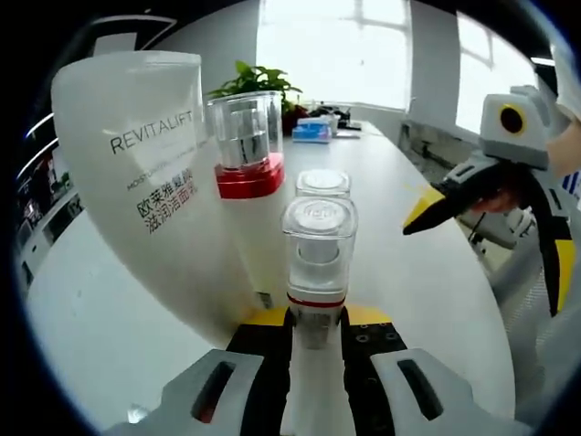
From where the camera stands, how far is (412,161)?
1.65 metres

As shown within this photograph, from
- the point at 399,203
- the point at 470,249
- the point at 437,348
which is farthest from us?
the point at 399,203

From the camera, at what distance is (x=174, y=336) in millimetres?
134

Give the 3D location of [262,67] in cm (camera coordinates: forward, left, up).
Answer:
(67.5, 14.7, 68.1)

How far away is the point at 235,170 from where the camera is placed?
0.09 metres

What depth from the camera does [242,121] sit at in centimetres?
7.9

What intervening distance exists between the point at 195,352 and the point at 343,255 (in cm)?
15.7

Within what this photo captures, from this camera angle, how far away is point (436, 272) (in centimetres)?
17.3

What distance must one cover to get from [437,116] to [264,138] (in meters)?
2.35

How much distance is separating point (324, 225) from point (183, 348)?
171 millimetres

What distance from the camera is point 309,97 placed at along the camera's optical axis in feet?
5.98

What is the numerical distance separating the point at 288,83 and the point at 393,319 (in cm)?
91.1

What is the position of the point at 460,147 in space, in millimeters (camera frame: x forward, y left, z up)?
(1399, -1836, 812)

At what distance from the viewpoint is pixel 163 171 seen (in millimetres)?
41

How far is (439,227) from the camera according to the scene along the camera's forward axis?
0.785ft

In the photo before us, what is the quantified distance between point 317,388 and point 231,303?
0.10 m

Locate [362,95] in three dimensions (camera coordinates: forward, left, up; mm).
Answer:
(1673, -729, 1330)

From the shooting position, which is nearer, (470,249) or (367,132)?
(470,249)

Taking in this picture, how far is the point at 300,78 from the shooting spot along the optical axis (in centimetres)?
170.8

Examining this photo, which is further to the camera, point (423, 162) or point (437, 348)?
point (423, 162)

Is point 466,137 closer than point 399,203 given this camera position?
No

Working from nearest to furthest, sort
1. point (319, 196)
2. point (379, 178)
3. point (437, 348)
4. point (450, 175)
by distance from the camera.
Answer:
point (319, 196) < point (437, 348) < point (450, 175) < point (379, 178)

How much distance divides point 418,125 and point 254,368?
2.20 m
